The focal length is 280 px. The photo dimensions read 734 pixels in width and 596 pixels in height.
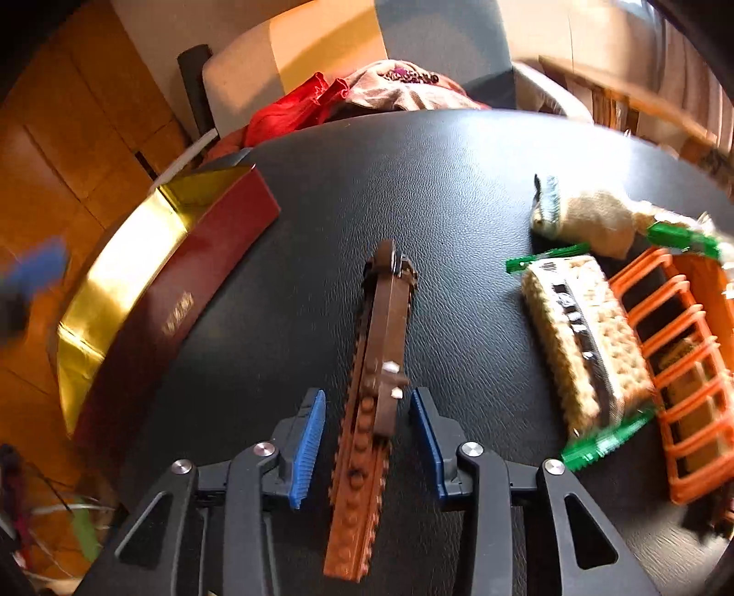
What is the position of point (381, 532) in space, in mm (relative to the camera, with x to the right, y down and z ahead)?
(8, 105, 111)

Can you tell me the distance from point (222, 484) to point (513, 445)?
0.127m

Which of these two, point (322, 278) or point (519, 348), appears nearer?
point (519, 348)

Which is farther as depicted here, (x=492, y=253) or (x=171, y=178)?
(x=171, y=178)

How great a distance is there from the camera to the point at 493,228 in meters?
0.187

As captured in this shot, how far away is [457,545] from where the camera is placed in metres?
0.099

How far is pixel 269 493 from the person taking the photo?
0.206 feet

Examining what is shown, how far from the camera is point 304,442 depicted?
85 mm

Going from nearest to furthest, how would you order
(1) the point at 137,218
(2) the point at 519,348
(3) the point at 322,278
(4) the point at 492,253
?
(2) the point at 519,348 → (4) the point at 492,253 → (3) the point at 322,278 → (1) the point at 137,218

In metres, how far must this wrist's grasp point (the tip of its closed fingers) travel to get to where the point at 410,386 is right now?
0.029

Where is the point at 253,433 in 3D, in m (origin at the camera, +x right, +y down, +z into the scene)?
(-0.070, 0.069, 0.156)

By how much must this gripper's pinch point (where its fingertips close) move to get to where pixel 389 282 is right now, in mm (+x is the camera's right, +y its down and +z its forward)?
(11, -57, 16)

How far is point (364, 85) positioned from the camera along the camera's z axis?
0.452m

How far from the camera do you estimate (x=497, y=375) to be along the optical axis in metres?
0.137

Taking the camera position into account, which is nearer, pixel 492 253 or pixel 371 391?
pixel 371 391

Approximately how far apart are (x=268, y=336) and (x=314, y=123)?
577 millimetres

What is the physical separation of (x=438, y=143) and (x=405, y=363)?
10.21 inches

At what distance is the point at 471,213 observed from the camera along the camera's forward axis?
200mm

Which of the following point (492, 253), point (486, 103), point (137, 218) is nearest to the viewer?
point (492, 253)

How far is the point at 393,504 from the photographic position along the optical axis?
11.8cm

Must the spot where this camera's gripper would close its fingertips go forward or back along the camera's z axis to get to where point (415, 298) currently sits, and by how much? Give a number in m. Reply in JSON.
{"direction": "forward", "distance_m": 0.045}

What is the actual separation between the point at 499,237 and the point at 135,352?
293 millimetres

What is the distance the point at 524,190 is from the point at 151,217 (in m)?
0.503

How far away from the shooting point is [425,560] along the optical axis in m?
0.098

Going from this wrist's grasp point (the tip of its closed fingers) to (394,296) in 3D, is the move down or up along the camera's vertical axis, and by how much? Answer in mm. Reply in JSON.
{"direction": "up", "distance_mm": 49}

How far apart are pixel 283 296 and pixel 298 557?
0.177m

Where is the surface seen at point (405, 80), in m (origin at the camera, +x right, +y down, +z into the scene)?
(0.093, -0.563, 0.478)
